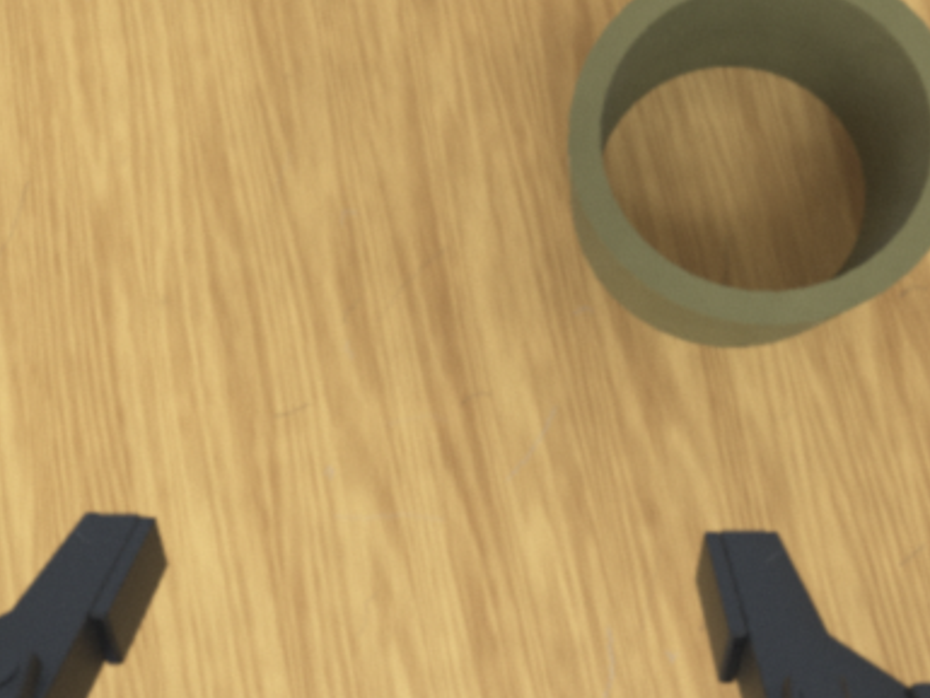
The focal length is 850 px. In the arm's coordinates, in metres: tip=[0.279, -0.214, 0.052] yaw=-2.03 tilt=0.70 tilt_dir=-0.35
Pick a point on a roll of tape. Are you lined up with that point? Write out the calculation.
Roll of tape: at (815, 51)
Spot straight below the gripper: (503, 495)
Error right in the image ≈ 0.083 m
Error up in the image ≈ 0.120 m
Image right, in the arm's axes = (cos(yaw), sin(yaw)) = (cos(-2.03), sin(-2.03)) = (-0.443, -0.896)
Image up, in the arm's axes = (-sin(yaw), cos(yaw)) = (0.896, -0.443)
Move = error right × image right + error up × image up = 0.083 × (-0.443, -0.896) + 0.120 × (0.896, -0.443) = (0.071, -0.128) m
Goal = tip + move = (0.279, -0.214) + (0.071, -0.128) = (0.350, -0.342) m
Distance to move = √(0.071² + (-0.128)²) = 0.146 m
Lined up (within 0.02 m)? 0.146 ≥ 0.02, so no
